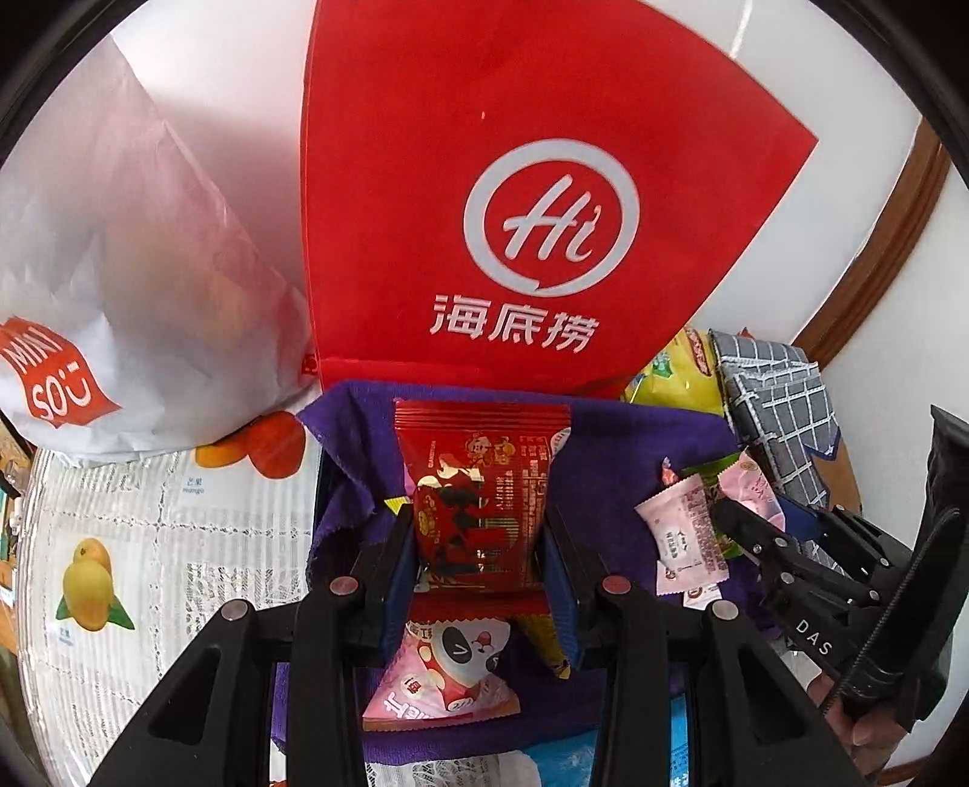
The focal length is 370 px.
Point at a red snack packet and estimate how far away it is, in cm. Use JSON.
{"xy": [476, 460], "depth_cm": 10.3}
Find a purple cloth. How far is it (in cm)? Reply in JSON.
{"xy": [607, 468], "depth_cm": 26.5}
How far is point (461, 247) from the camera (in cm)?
15.8
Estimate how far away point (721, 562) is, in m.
0.203
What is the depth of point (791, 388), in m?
0.336
